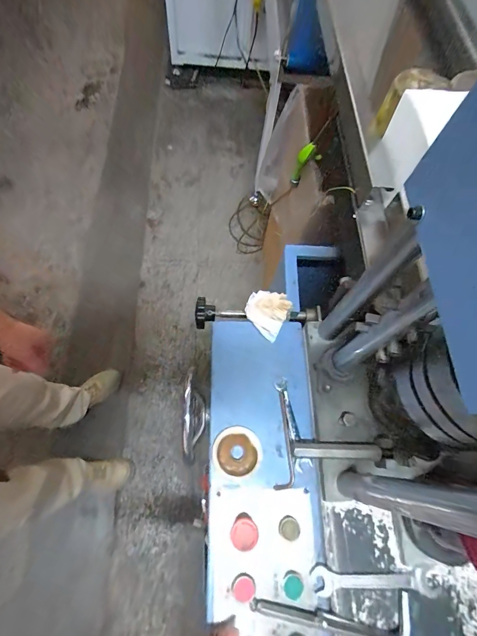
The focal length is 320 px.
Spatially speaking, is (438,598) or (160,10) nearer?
(438,598)

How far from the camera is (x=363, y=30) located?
1.574ft

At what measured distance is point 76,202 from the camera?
5.011ft

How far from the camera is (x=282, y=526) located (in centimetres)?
45.1

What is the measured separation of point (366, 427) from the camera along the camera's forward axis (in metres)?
0.49

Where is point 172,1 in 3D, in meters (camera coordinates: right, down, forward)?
(-0.349, -1.666, 1.692)

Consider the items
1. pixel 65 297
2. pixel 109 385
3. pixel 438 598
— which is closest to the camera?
pixel 438 598

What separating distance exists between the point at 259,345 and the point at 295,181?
52.6 centimetres

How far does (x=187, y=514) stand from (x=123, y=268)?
1057mm

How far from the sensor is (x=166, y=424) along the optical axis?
1203 millimetres

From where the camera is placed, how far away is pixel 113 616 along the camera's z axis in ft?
3.33

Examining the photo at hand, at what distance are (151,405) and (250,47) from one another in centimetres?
178.4

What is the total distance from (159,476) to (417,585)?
2.914ft

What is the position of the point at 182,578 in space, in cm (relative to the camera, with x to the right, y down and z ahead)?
(-18.1, 84.9, 104.6)

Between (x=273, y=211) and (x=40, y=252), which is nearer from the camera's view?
(x=273, y=211)

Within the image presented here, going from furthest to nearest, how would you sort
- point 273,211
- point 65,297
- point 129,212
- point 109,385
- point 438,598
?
point 129,212 → point 65,297 → point 109,385 → point 273,211 → point 438,598

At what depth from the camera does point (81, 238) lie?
149.9cm

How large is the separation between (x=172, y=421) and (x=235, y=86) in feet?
5.81

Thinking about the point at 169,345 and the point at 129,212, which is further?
the point at 129,212

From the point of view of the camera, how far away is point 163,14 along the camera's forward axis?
178.1cm

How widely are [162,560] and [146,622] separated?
0.519 ft

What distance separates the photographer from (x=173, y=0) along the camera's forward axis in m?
1.68

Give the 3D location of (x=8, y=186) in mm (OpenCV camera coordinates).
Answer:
(-1012, -577, 1413)
